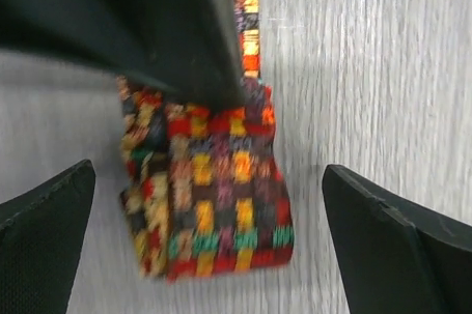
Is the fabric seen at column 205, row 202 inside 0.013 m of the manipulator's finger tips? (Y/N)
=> N
